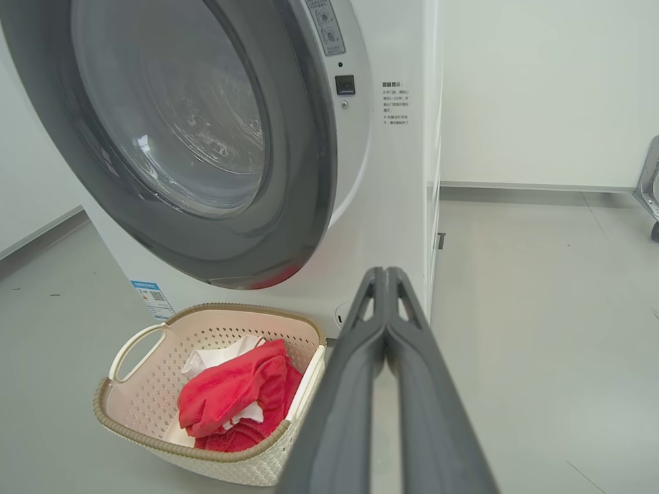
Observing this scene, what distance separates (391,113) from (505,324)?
478 millimetres

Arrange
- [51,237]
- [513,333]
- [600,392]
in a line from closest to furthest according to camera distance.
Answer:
[600,392]
[513,333]
[51,237]

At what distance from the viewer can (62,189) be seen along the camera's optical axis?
1181 mm

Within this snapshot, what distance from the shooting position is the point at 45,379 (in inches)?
27.29

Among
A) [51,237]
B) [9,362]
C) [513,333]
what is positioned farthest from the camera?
[51,237]

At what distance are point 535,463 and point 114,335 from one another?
2.674 feet

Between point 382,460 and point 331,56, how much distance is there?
1.658ft

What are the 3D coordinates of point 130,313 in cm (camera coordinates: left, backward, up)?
(45.2, -81.8, -15.1)

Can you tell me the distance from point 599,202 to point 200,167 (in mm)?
1066

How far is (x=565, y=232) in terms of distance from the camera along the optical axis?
0.822 metres

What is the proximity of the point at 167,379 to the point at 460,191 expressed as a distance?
0.949 m

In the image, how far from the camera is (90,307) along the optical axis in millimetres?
862

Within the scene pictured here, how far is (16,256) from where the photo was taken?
45.13 inches

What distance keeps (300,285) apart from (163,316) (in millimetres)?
346

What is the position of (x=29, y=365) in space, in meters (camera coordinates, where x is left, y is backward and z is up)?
(0.611, -0.733, -0.241)

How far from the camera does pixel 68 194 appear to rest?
1.203m

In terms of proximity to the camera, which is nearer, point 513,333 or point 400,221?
point 400,221

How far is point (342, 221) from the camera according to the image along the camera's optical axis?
45.3 cm

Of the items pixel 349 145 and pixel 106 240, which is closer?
pixel 349 145

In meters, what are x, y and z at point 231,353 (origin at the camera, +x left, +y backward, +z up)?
(0.163, -0.585, -0.177)

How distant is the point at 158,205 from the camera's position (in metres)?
0.501

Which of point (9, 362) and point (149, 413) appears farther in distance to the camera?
point (9, 362)

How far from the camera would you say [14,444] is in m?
0.582
